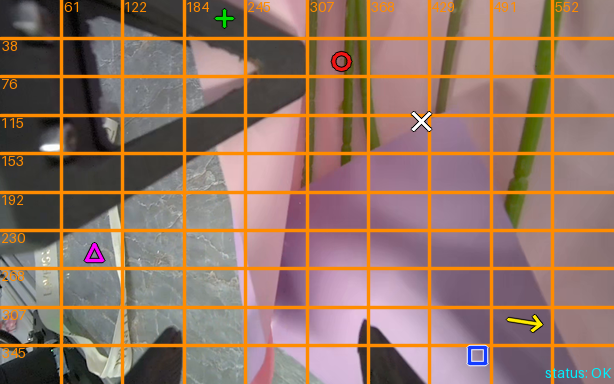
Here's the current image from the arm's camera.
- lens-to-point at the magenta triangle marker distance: 12.0in
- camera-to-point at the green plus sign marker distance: 2.7in
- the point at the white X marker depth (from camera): 5.5in
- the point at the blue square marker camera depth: 5.4in
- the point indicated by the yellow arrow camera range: 5.0in
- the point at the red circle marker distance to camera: 6.0in
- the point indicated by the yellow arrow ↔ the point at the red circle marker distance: 5.3in
